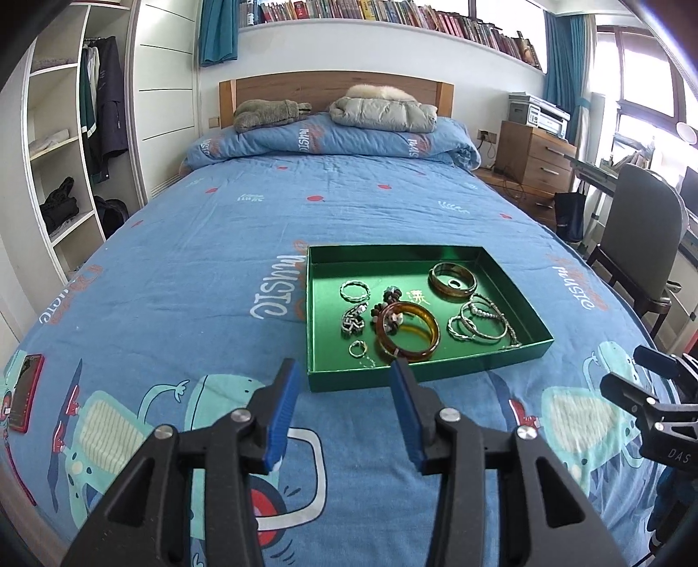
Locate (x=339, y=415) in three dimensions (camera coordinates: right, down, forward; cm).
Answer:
(-0.6, 11.5, 23.6)

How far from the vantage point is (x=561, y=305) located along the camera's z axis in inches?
14.23

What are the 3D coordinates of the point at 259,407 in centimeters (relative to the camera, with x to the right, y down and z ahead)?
(-2.8, 3.7, 8.0)

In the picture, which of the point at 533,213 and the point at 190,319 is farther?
the point at 533,213

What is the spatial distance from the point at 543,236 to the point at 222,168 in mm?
1274

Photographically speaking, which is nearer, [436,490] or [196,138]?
[436,490]

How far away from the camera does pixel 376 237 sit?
19.61 inches

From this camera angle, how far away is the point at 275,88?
132.5 cm

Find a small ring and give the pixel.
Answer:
(358,348)

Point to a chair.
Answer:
[641,236]

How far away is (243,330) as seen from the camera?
1.007ft

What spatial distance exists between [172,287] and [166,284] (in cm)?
2.1

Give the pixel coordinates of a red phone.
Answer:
(26, 393)

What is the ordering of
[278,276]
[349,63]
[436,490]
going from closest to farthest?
[436,490] < [278,276] < [349,63]

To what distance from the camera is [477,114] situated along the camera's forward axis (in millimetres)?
1458

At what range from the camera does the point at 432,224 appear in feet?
1.907

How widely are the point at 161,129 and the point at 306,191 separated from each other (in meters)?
1.235

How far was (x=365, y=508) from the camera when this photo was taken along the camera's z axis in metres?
0.170

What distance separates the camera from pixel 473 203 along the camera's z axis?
0.749 m

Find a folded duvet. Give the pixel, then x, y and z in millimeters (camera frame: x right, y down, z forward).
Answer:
(332, 140), at (-65, -748, 1153)

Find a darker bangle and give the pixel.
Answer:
(454, 284)

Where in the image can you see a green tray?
(419, 374)

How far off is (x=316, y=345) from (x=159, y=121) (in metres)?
1.653
